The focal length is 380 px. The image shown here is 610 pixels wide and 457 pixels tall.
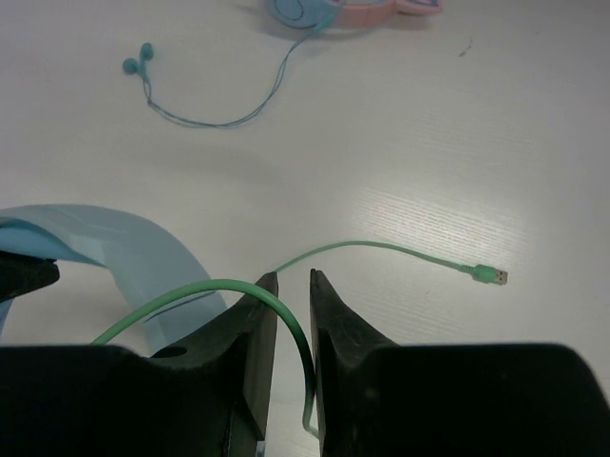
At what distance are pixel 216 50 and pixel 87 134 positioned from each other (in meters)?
0.178

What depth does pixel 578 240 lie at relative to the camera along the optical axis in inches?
14.25

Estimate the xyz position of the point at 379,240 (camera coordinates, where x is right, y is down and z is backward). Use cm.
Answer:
(7.3, 0.9, -37.9)

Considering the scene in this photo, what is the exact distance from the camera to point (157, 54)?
441mm

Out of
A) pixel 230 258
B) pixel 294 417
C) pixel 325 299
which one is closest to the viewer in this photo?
pixel 325 299

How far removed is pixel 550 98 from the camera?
39.0 cm

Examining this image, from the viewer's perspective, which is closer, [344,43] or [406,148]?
[406,148]

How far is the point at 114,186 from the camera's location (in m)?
0.416

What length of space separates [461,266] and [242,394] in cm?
33.9

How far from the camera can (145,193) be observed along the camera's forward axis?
411mm

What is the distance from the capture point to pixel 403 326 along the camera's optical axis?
0.362 meters

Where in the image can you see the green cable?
(399,249)

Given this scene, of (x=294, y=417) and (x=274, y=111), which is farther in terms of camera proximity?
(x=274, y=111)

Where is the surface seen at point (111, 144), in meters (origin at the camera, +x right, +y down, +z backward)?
(-0.223, -0.099, -0.425)

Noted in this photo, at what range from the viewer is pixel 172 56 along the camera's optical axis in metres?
0.439

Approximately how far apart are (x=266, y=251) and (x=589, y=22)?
0.425m

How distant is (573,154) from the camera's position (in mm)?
378

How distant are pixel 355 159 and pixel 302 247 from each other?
0.355 ft
